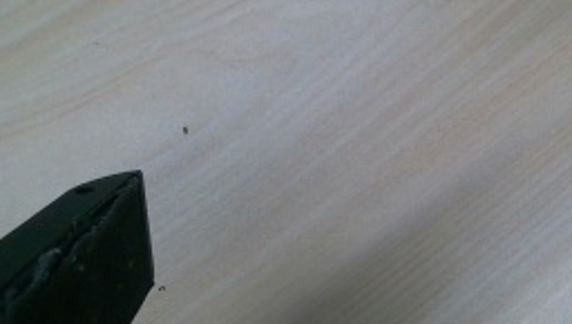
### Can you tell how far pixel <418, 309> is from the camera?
5.3 in, roughly.

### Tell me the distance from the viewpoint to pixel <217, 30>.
Somewhere near 6.4 in.

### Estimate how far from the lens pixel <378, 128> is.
It's about 5.9 in away.

